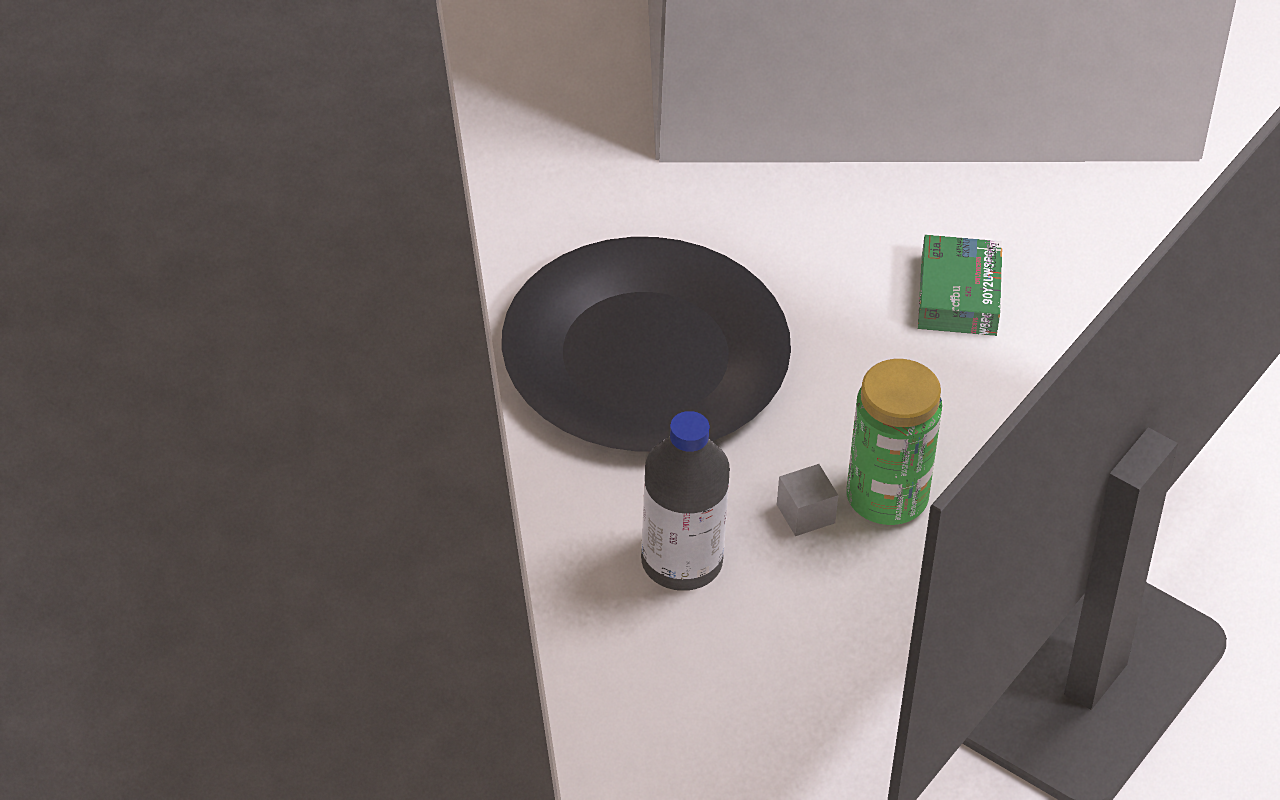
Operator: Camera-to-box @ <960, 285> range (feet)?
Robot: 9.5 feet.
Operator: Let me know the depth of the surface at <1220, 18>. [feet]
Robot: 9.5 feet.
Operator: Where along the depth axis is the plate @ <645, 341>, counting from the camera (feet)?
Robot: 9.4 feet.
